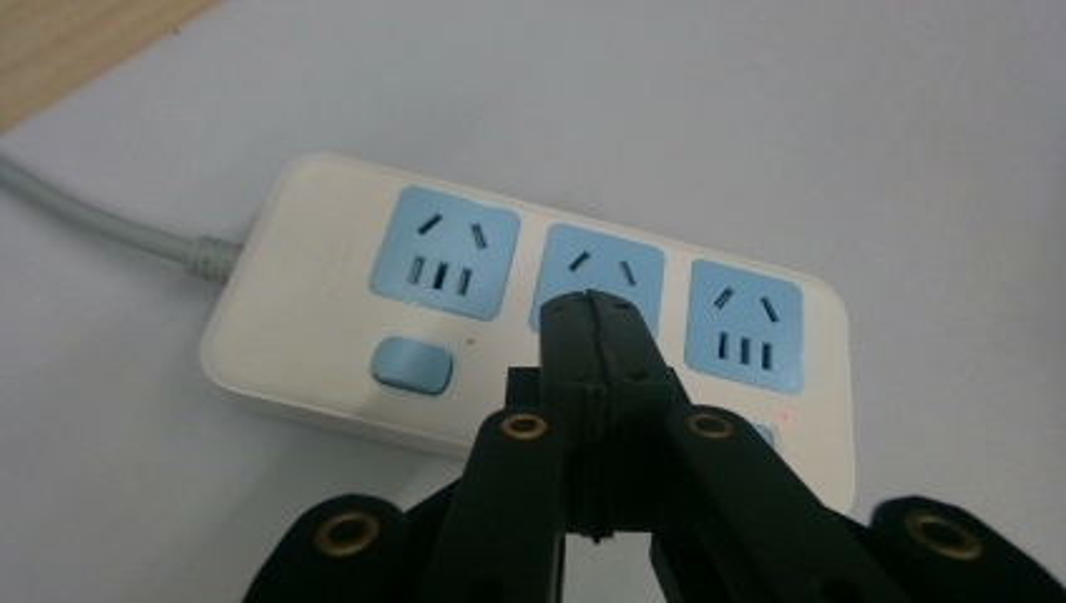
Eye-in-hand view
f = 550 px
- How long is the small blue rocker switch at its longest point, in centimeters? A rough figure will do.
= 2
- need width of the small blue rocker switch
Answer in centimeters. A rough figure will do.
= 1
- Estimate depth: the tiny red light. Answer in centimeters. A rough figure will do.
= 14
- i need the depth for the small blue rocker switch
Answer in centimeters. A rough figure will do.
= 13
